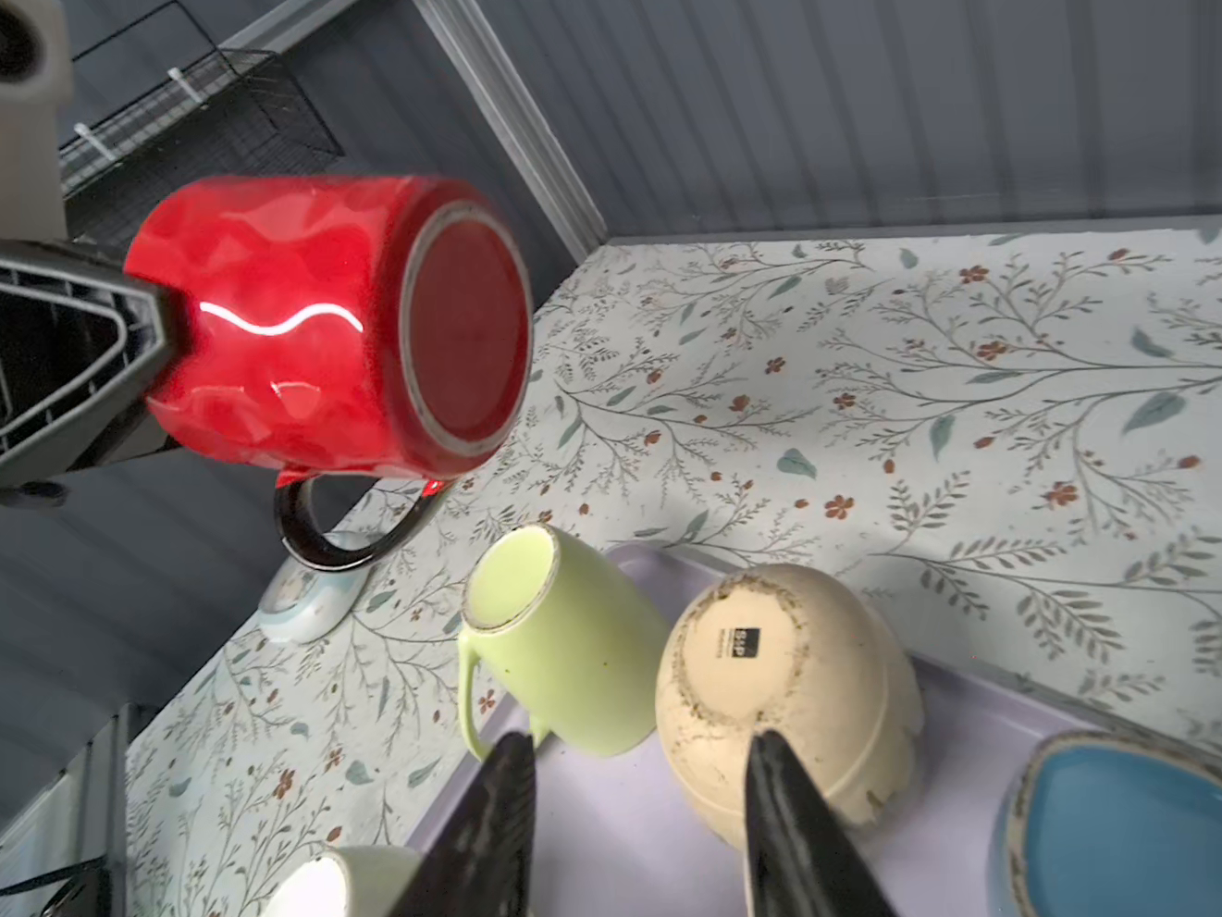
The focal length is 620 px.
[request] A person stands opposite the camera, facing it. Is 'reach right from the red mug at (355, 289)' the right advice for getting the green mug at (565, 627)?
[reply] No
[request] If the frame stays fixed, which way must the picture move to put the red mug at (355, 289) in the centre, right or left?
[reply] Right
